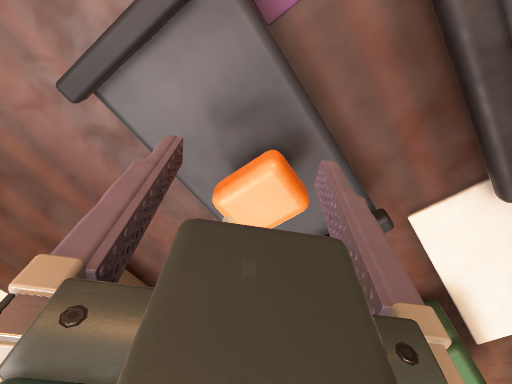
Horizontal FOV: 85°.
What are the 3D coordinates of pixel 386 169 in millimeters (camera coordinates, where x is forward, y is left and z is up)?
(249, -116, 20)

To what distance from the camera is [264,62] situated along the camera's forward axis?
17.6 centimetres

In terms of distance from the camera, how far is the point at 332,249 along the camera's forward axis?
4.9cm

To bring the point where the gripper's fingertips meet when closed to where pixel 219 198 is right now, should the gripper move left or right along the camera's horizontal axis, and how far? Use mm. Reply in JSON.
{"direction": "left", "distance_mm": 21}

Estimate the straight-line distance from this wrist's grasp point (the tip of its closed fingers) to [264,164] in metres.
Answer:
0.008

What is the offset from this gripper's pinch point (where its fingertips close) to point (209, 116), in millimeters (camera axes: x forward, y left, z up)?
(27, 29, 34)

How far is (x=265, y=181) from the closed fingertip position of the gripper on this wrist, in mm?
15

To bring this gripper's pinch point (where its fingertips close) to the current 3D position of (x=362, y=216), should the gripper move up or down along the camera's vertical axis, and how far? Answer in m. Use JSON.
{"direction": "down", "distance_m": 0.029}

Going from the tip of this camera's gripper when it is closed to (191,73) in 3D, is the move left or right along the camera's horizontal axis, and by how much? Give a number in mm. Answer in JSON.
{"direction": "left", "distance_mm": 39}

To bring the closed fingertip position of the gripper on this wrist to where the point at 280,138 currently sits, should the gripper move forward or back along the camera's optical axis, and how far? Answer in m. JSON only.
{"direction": "forward", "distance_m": 0.034}

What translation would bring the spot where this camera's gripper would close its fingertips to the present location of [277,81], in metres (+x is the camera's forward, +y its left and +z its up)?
(0.014, -0.017, 0.053)

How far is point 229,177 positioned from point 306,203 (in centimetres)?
5.3

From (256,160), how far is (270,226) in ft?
0.149

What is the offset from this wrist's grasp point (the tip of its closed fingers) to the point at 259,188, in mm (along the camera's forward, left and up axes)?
(5, -5, -16)

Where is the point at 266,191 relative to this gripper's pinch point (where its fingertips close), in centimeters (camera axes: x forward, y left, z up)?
(0.6, -0.9, -1.8)

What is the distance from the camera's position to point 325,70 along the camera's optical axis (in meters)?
0.208

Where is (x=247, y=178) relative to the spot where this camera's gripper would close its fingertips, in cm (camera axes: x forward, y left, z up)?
(0.5, 0.2, -1.0)

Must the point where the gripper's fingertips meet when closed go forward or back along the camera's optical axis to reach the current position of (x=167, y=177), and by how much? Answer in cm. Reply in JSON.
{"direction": "back", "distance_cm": 3.2}

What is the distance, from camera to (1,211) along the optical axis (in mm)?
282

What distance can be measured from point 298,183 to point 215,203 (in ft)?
0.180
